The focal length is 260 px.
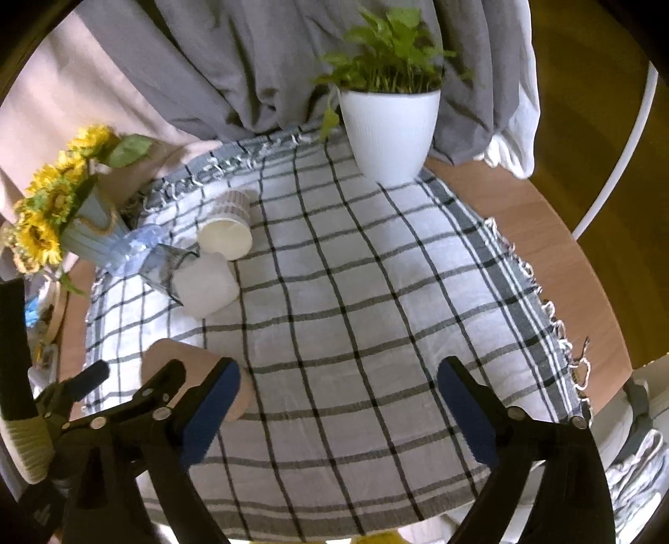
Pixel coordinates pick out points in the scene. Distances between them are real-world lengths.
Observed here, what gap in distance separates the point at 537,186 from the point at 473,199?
0.171 m

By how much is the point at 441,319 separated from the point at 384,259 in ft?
0.325

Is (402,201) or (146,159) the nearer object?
(402,201)

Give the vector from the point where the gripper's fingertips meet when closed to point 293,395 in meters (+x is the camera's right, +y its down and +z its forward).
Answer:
(-0.047, 0.074, 0.116)

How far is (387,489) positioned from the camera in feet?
0.618

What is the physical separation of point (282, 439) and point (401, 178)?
38.0cm

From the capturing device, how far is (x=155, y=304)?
32.0cm

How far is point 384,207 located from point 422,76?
0.653 ft

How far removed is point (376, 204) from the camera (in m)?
0.353

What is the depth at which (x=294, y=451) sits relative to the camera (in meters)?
0.217

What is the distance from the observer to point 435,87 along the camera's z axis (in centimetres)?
23.9

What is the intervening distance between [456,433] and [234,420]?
0.230 metres

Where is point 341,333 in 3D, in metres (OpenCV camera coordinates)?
(0.003, 0.049, 0.272)

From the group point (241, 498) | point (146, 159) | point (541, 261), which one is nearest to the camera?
point (241, 498)

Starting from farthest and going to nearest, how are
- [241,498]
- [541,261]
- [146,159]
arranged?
[146,159] → [541,261] → [241,498]

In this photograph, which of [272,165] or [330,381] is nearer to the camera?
[330,381]

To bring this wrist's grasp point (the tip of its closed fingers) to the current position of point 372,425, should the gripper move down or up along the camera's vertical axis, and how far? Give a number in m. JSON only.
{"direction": "down", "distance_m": 0.096}

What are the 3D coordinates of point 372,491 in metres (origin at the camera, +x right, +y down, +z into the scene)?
(0.033, 0.196, 0.189)

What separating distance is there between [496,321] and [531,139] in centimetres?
33.5

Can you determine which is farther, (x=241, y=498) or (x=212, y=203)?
(x=212, y=203)

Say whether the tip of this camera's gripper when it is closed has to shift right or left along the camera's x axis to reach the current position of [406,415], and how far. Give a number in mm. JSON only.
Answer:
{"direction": "right", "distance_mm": 65}

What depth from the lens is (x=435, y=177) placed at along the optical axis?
36.2 centimetres

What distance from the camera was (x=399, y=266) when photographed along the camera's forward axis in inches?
11.85

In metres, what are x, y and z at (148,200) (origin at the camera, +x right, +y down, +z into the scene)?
(-0.406, -0.187, 0.420)

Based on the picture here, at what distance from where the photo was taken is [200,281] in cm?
25.5

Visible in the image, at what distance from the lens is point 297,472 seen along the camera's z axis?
8.08 inches

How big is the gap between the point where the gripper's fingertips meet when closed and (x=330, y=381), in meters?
0.134
